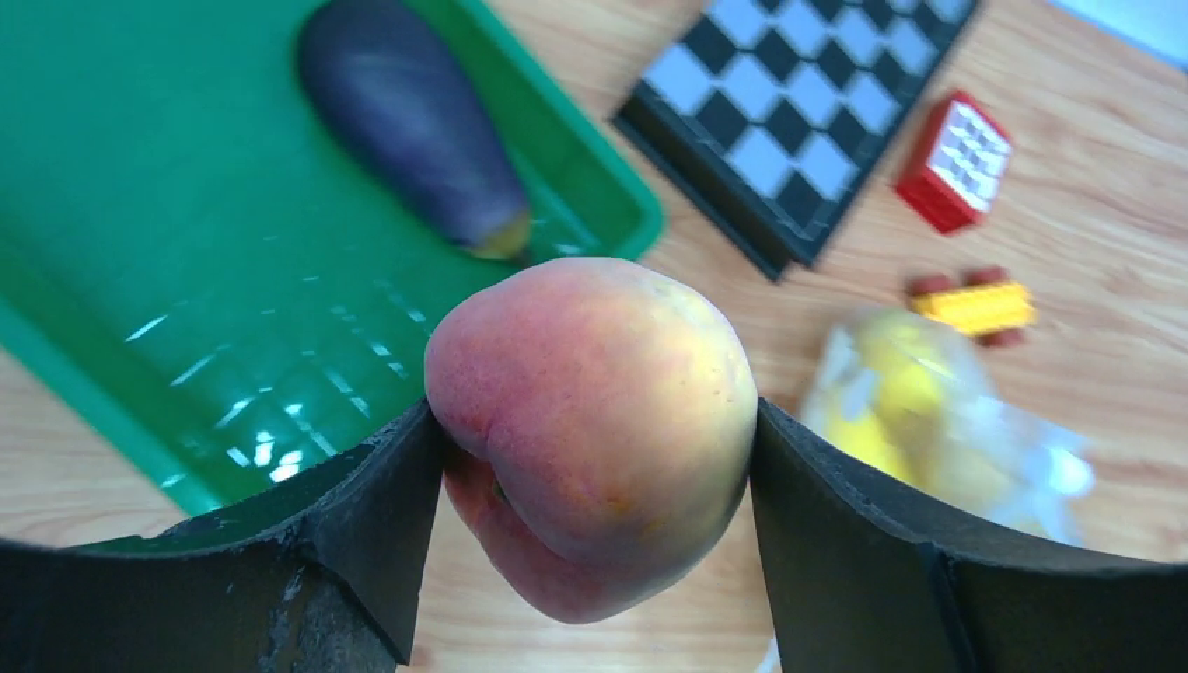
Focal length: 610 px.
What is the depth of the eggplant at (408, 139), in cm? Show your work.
True size ≈ 6.2 cm
Opposite edges: (368, 170), (474, 90)
Size in the image = √((474 − 368)² + (170 − 90)²) = 133 px
Distance = focal length × true size / size in the image = 610 × 6.2 / 133 = 28.4 cm
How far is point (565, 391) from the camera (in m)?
0.11
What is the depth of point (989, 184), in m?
0.46
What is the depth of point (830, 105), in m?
0.41
